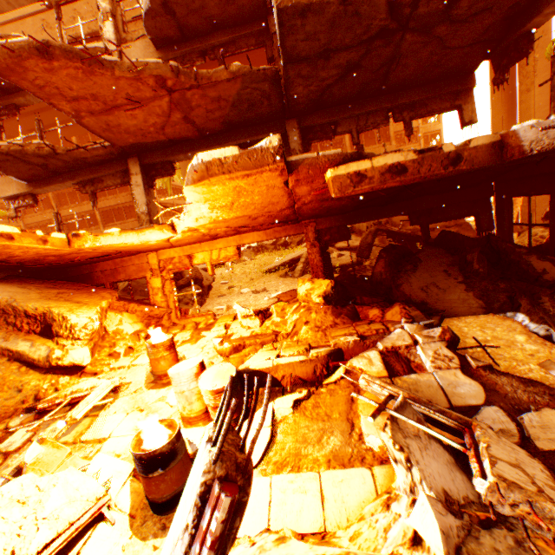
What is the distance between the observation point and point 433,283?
20.1ft

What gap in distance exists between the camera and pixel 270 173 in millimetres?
3672

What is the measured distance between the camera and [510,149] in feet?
10.6

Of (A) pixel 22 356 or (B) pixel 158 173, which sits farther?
(B) pixel 158 173

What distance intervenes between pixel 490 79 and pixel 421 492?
2931 cm

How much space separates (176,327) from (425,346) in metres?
6.76

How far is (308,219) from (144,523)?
700 centimetres

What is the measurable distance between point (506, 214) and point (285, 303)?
6.40 meters

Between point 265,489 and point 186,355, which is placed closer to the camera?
point 265,489

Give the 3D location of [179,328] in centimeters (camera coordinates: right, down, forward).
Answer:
(-293, 151, 827)

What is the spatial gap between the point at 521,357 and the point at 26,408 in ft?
29.7

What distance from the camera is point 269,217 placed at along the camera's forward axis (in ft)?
21.8

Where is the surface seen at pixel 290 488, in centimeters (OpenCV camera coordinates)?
(14, 228, 299)

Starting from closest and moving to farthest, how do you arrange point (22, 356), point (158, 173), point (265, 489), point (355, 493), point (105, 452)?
1. point (355, 493)
2. point (265, 489)
3. point (105, 452)
4. point (22, 356)
5. point (158, 173)

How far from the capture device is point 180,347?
703 centimetres

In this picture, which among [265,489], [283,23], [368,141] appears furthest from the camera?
[368,141]

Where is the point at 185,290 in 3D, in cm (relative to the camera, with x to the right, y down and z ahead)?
(-381, 56, 1146)

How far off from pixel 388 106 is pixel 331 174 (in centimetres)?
593

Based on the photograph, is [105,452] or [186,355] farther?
[186,355]

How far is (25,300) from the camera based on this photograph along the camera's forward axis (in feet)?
21.8

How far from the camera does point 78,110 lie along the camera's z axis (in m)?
6.21

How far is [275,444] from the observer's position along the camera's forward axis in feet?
11.5

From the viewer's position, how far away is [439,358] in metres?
4.01
